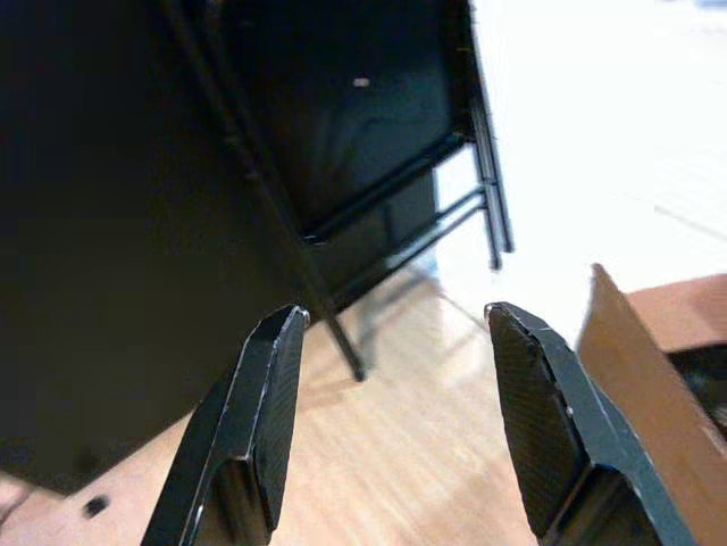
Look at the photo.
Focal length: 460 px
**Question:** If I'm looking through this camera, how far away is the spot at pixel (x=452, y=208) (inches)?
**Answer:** ~33.2 in

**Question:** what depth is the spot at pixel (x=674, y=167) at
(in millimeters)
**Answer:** ~995 mm

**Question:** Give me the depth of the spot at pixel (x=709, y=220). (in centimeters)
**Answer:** ~89.1 cm

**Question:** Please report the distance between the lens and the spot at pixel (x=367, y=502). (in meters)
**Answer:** ~0.697 m

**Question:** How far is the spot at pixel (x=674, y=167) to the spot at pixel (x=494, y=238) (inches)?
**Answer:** ~17.6 in

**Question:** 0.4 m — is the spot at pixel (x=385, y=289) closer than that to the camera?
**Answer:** No

